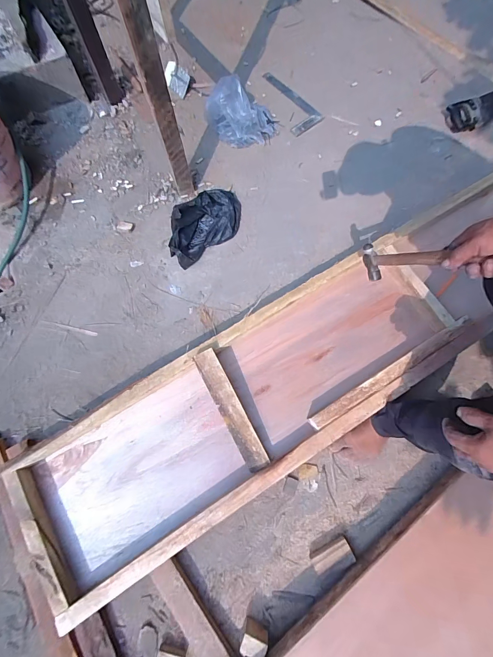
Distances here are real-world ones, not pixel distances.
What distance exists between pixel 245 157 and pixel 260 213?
262 mm

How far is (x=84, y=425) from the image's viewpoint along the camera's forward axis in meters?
0.817

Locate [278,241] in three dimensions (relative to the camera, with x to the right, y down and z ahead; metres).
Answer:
(0.112, -0.305, 1.130)

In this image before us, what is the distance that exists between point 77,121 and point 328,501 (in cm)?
157.9

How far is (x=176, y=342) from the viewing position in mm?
992

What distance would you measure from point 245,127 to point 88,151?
60.2 cm

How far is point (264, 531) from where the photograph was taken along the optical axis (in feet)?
2.767

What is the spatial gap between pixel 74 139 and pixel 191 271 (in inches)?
28.61

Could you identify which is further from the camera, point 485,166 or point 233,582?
point 485,166

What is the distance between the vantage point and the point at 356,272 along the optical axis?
3.242 ft

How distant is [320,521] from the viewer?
84.7 centimetres

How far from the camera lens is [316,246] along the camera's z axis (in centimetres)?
113.0

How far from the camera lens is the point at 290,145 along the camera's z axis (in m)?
1.258

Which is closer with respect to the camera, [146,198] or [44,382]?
[44,382]

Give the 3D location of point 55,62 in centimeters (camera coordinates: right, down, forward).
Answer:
(-67.1, -93.5, 112.1)

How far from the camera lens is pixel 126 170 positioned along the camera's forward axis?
1.204m

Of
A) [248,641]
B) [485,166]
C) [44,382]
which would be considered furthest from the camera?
[485,166]

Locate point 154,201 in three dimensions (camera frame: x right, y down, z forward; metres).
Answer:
(-0.334, -0.463, 1.168)

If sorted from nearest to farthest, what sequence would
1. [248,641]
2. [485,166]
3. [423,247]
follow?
1. [248,641]
2. [423,247]
3. [485,166]

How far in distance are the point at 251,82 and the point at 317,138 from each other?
15.29 inches

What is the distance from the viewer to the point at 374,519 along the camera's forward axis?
847 millimetres

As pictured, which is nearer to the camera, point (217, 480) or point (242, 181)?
point (217, 480)

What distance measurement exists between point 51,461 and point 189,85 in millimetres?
1449
